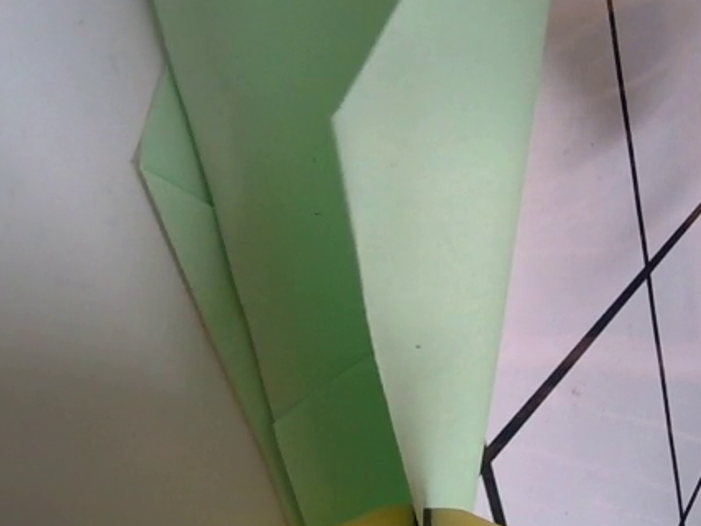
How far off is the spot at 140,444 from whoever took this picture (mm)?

79 millimetres.

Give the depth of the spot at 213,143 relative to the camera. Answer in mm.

79 millimetres.

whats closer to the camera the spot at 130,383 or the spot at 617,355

The spot at 130,383.

